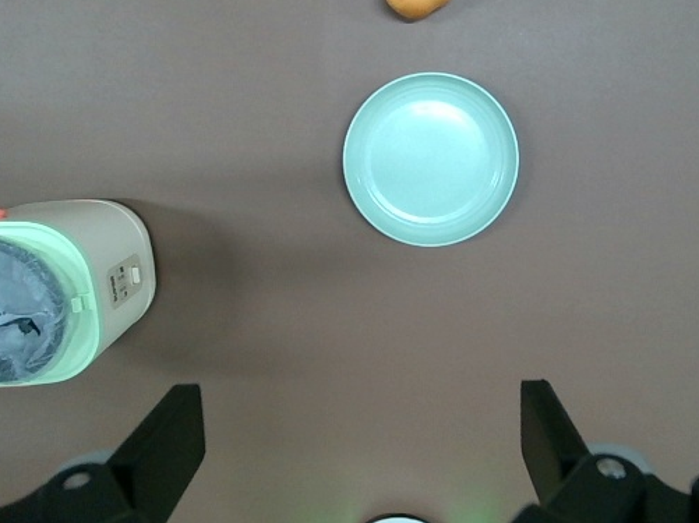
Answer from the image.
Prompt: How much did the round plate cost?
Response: The photo can't show that.

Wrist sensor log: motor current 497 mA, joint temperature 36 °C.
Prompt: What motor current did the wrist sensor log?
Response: 497 mA

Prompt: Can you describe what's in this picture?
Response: A top-down view shows a mint-coloured plate, a white and pale green appliance-like object at the left, part of a tan item at the top, and two black gripper fingers over a plain grey-brown surface.

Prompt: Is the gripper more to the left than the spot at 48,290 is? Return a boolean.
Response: false

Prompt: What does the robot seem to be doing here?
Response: It seems to be holding its open gripper above a surface with a few household items, perhaps about to pick something up.

